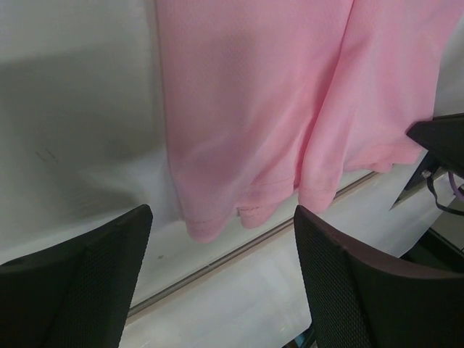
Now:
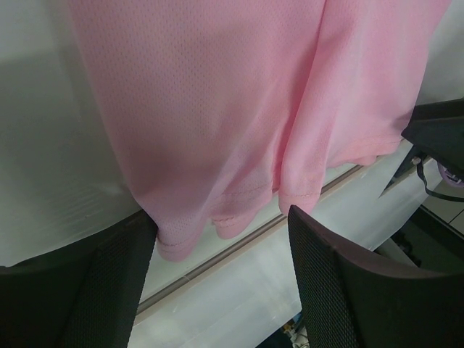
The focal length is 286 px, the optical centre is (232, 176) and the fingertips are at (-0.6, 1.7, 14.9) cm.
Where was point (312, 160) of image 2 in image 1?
[330, 158]
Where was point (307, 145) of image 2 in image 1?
[327, 140]
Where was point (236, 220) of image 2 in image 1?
[261, 210]
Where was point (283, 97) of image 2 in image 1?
[308, 100]
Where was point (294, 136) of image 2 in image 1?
[316, 134]
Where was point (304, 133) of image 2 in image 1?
[326, 130]
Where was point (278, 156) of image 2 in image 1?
[300, 154]
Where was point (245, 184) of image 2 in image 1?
[271, 176]
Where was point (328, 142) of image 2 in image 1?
[346, 142]
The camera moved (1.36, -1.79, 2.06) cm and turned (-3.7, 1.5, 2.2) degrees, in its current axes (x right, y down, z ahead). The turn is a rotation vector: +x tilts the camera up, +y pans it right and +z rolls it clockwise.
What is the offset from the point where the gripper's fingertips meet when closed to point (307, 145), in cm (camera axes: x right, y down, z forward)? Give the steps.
Match in image 1: (327, 140)
Lens distortion: small
Corrected for the turn = (327, 140) rotated by (3.7, -1.5, -2.2) degrees = (318, 118)
Parallax in y = 118 - 145 = -27 px
Pixels from centre = 118 - 176 = -58 px
Depth = (focal length * move down - pixels from centre * move ahead) / parallax = (286 * (-1.79) - (-58) * 2.06) / (-27) = (-511.94 - (-119.48)) / (-27) = -392.46 / (-27) = 14.5 cm
Right of the camera = (x - centre x) * depth / focal length = (307 - 232) * 14.5 / 286 = 3.8 cm
Down from the camera = (y - centre y) * depth / focal length = (145 - 176) * 14.5 / 286 = -1.6 cm
Offset = (right, down, depth) - fingertips = (3.8, -1.6, 14.5) - (-0.6, 1.7, 14.9) = (4.4, -3.3, -0.4) cm
Between the fingers? no
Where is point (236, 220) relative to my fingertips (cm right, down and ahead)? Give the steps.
Match in image 1: (261, 210)
Lens distortion: small
Corrected for the turn = (261, 210) rotated by (3.7, -1.5, -2.2) degrees = (254, 190)
Parallax in y = 190 - 220 = -30 px
Pixels from centre = 190 - 176 = 14 px
Depth = (focal length * move down - pixels from centre * move ahead) / parallax = (286 * (-1.79) - 14 * 2.06) / (-30) = (-511.94 - 28.84) / (-30) = -540.78 / (-30) = 18.0 cm
Right of the camera = (x - centre x) * depth / focal length = (236 - 232) * 18.0 / 286 = 0.3 cm
Down from the camera = (y - centre y) * depth / focal length = (220 - 176) * 18.0 / 286 = 2.8 cm
Offset = (right, down, depth) - fingertips = (0.3, 2.8, 18.0) - (-0.6, 1.7, 14.9) = (0.9, 1.1, 3.1) cm
Between the fingers? no
